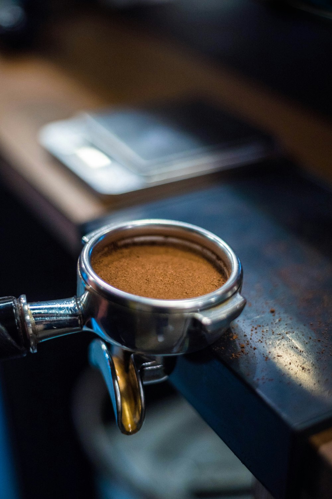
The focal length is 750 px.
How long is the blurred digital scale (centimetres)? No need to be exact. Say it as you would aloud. eighteen centimetres
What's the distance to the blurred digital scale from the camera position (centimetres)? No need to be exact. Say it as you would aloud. fifty-eight centimetres
